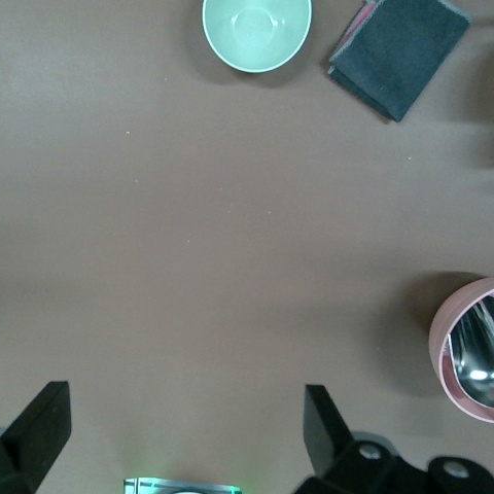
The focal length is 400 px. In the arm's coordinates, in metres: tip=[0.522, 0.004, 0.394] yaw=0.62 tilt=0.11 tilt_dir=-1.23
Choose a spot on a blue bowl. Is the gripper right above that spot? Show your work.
Blue bowl: at (253, 35)
Spot straight below the gripper: (214, 229)
Offset right in the picture ≈ 0.051 m
Offset up in the picture ≈ 0.238 m
Picture right, in the arm's axes = (cos(yaw), sin(yaw)) = (cos(0.62), sin(0.62)) = (0.814, 0.581)
Picture up, in the arm's axes = (-sin(yaw), cos(yaw)) = (-0.581, 0.814)
Move = offset right × picture right + offset up × picture up = 0.051 × (0.814, 0.581) + 0.238 × (-0.581, 0.814) = (-0.097, 0.223) m
Goal = tip + move = (0.522, 0.004) + (-0.097, 0.223) = (0.425, 0.227) m
Length of the move = √((-0.097)² + 0.223²) = 0.243 m
Lined up (within 0.02 m)? 0.243 ≥ 0.02, so no
